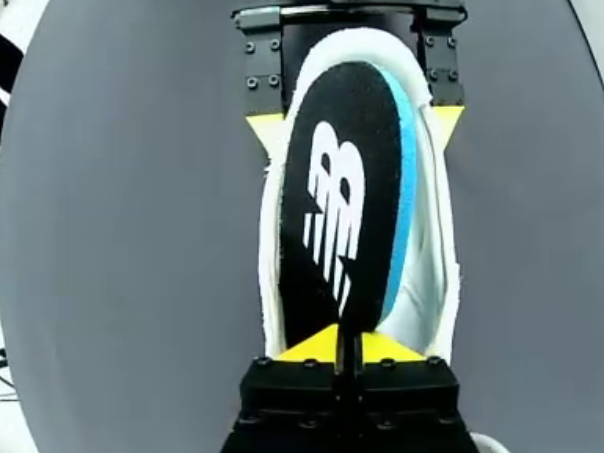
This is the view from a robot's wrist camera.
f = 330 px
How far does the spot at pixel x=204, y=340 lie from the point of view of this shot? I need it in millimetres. around 221 mm
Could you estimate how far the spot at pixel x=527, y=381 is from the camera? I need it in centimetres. around 18.0 cm
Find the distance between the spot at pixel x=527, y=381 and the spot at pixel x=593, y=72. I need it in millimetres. around 268 mm
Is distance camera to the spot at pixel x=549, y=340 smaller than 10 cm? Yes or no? no
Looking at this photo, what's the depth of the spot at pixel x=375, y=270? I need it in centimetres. around 10.5 cm
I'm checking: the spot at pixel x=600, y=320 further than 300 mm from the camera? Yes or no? no
